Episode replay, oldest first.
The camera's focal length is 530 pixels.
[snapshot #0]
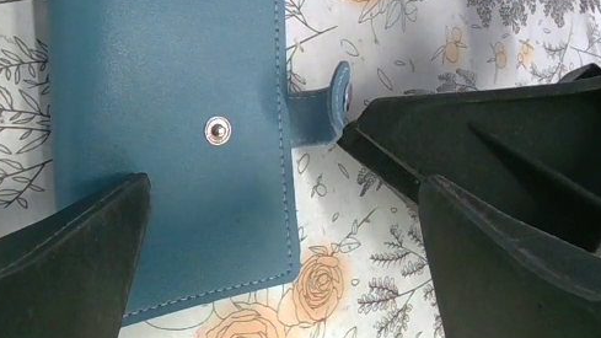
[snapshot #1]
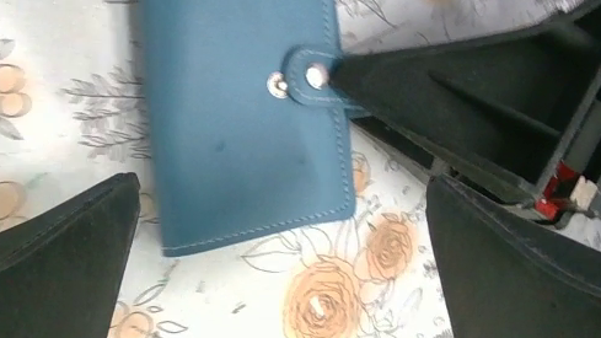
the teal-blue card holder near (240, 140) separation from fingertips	3.4cm.
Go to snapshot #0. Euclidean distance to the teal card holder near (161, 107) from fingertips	4.1cm.
